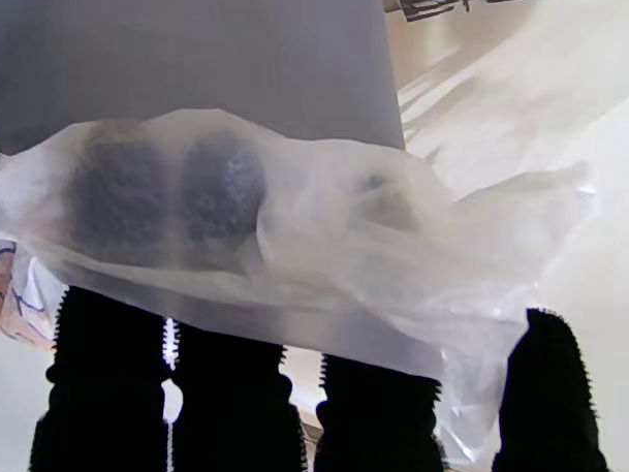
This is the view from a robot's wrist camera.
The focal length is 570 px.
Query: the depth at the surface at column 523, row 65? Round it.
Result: The surface at column 523, row 65 is at a depth of 53 cm.
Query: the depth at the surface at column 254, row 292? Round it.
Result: The surface at column 254, row 292 is at a depth of 10 cm.
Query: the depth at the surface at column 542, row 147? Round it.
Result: The surface at column 542, row 147 is at a depth of 53 cm.
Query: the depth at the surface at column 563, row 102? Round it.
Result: The surface at column 563, row 102 is at a depth of 52 cm.
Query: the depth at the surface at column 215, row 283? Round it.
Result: The surface at column 215, row 283 is at a depth of 10 cm.
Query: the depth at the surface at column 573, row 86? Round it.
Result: The surface at column 573, row 86 is at a depth of 51 cm.
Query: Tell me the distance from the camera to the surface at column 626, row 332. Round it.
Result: Seen from the camera, the surface at column 626, row 332 lies at a depth of 51 cm.
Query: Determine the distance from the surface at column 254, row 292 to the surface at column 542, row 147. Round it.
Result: Straight-line distance, the surface at column 254, row 292 to the surface at column 542, row 147: 48 cm.
